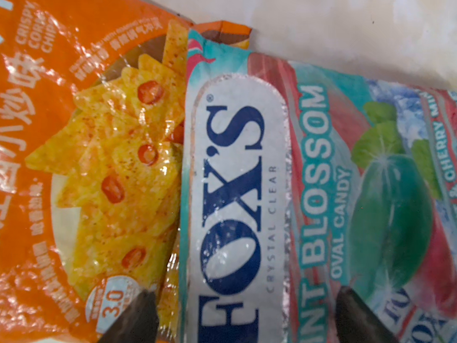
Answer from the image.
Operator: TCP to the packet located at [340, 181], side/vertical/depth components in centimetres? Just the number. Use signs: + is right and up and forward.
Robot: (+3.2, +3.5, +1.8)
